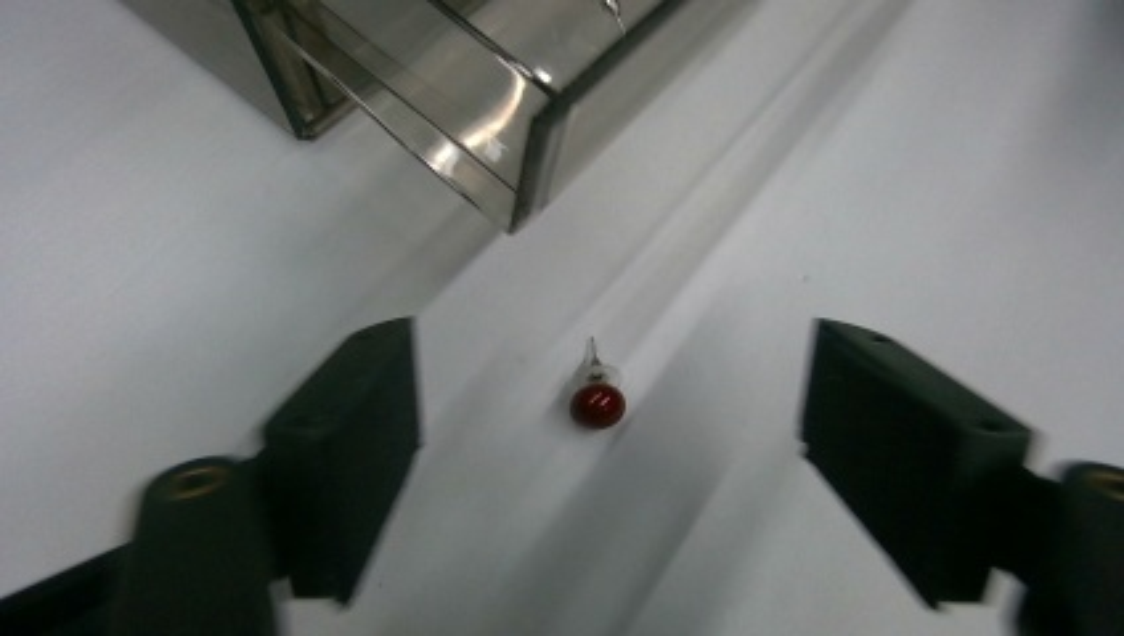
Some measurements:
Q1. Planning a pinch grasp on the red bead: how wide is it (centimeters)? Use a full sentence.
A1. The red bead is approximately 1.1 cm in width.

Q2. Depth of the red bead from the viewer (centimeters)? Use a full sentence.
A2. The estimated depth of the red bead from the camera is 11.9 cm.

